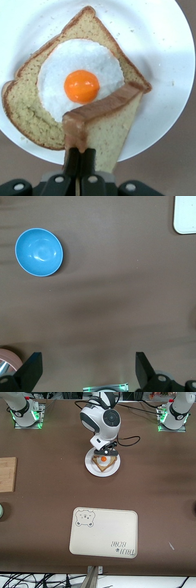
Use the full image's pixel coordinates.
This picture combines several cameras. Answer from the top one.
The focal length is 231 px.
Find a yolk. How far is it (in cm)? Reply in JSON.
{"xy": [81, 86], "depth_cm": 22.0}
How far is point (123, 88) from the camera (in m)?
0.218
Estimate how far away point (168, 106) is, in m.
0.261
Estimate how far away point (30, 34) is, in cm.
23.5
